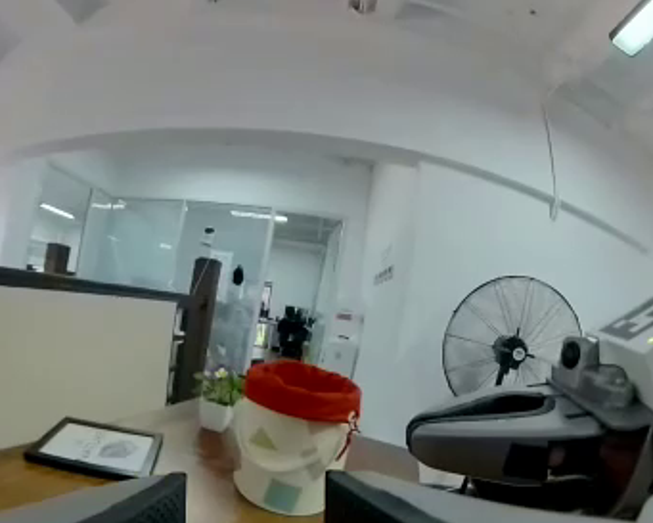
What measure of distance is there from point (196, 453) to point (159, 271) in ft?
12.197

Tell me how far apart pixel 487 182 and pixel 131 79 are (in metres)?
2.711

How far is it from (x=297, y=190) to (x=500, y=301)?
281.3 cm

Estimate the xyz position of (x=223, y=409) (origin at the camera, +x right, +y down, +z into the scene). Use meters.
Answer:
(-0.207, 0.302, 0.514)

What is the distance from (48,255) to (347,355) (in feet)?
9.146

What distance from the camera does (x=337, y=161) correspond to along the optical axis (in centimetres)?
387.5

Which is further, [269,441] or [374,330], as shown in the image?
[374,330]

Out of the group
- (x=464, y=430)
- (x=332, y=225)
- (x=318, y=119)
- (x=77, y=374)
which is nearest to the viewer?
(x=464, y=430)

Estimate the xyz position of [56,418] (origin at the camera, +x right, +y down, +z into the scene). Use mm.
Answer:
(-618, 340, 414)

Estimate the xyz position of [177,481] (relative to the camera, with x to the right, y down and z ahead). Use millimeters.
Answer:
(-51, 78, 74)

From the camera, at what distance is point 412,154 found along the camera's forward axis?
189.3cm

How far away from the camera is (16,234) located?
6.581 ft

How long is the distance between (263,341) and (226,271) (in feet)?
5.186

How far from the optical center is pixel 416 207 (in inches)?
73.05

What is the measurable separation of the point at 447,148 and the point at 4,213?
391.1 centimetres

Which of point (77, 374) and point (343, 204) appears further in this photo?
point (343, 204)

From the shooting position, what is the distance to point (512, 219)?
1.892 m

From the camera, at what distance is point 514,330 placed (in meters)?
1.441

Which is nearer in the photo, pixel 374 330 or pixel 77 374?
pixel 77 374

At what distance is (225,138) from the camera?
1.954 meters

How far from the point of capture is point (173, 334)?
1.088m

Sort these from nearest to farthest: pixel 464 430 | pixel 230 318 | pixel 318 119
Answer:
pixel 464 430, pixel 318 119, pixel 230 318

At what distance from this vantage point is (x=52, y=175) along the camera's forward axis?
2.573 m
